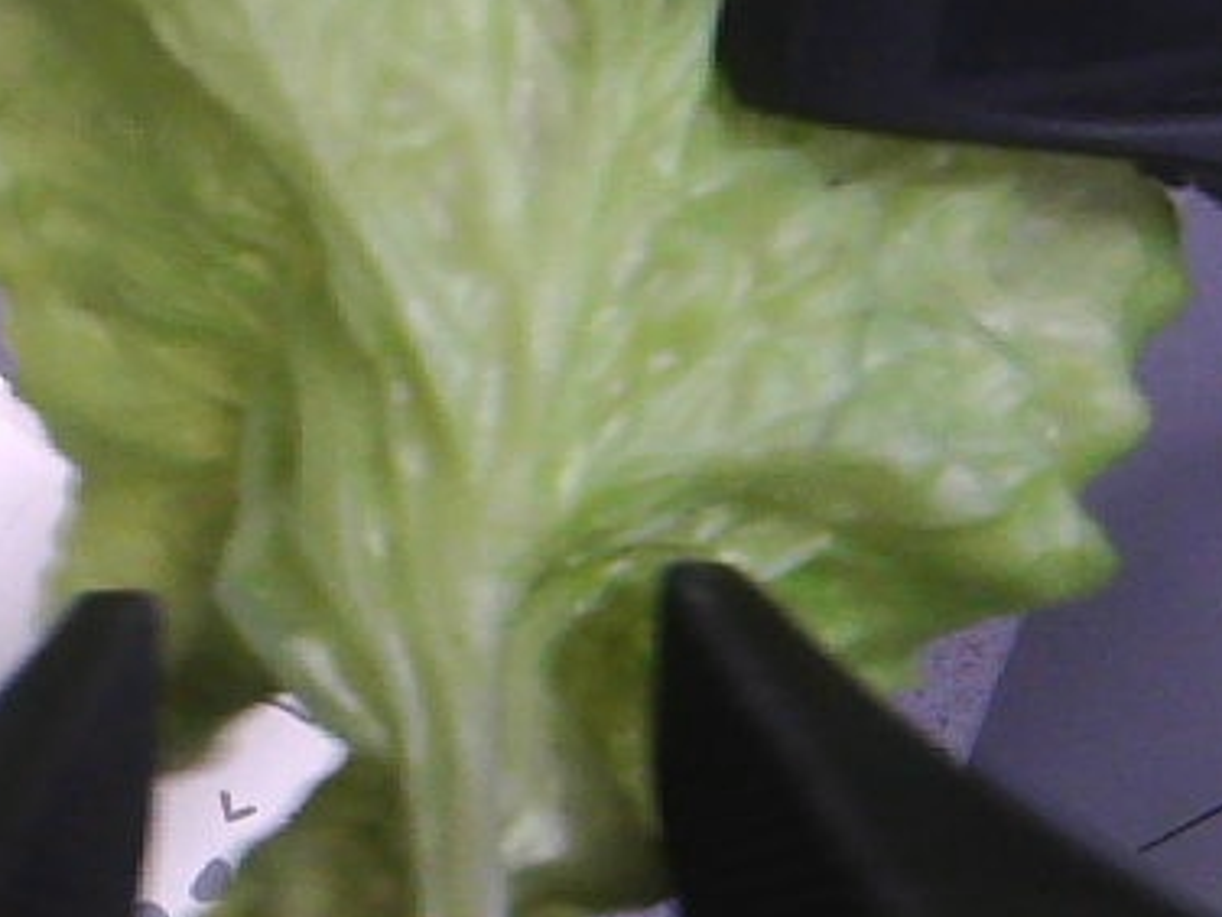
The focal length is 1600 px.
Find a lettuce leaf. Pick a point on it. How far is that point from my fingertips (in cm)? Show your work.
Where the fingertips would meet: at (400, 680), depth ≈ 12.0 cm
Lettuce leaf: at (430, 317), depth ≈ 11.0 cm
Forward = object depth - fingertip depth = 11.0 - 12.0 = -1.0 cm
Right of the fingertips ≈ 0.2 cm
Down from the fingertips ≈ -2.7 cm
Straight-line distance = sqrt(forward^2 + right^2 + down^2) = sqrt((-1.0)^2 + 0.2^2 + (-2.7)^2) = 2.9 cm
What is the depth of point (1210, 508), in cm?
107.8
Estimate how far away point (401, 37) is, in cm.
11.1
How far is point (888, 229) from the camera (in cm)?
12.8
